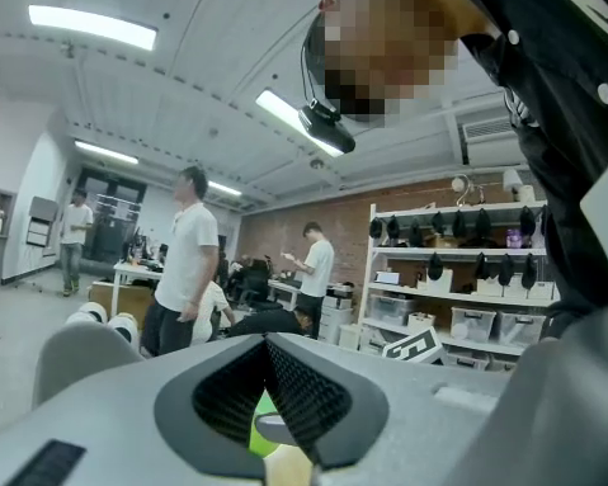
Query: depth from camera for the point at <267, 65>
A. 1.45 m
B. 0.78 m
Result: A.
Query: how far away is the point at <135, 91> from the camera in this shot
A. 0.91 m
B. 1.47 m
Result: B.
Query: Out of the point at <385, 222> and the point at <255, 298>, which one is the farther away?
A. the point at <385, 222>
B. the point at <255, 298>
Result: B.
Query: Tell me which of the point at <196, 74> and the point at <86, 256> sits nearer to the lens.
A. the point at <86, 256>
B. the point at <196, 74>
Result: B.
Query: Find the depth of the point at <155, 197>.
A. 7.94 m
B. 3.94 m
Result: B.
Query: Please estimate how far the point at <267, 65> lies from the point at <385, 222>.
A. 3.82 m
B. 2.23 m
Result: B.
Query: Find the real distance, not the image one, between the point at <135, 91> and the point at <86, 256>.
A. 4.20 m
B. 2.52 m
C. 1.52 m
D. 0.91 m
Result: A.
